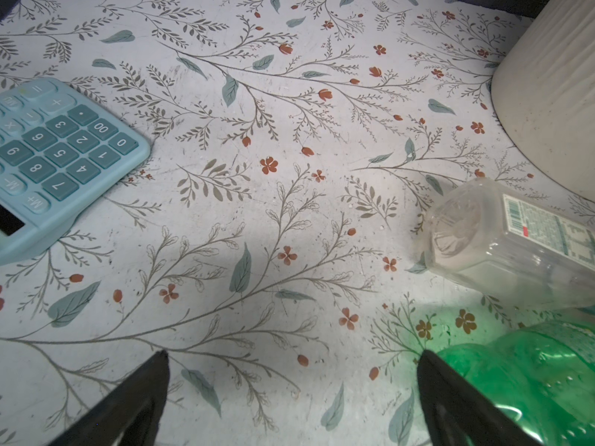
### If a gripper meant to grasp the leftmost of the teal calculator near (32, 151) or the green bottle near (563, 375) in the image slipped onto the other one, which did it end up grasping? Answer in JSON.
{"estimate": "the green bottle"}

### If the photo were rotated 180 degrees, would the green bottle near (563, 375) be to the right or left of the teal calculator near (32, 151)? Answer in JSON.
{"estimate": "left"}

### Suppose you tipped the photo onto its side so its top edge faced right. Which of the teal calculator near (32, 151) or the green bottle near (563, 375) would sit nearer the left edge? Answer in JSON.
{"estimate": "the green bottle"}

